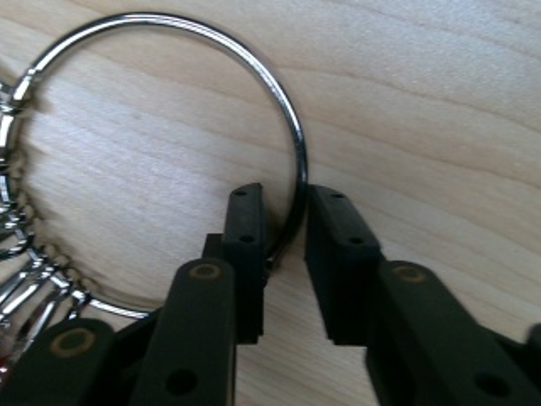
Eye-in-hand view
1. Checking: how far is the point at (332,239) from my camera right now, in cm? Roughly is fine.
7 centimetres
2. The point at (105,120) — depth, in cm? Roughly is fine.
10 centimetres
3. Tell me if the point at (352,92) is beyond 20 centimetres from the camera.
no
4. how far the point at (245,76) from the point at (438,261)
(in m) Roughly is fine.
0.08 metres
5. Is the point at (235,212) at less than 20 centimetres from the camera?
yes
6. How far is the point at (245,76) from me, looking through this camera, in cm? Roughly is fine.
10 centimetres
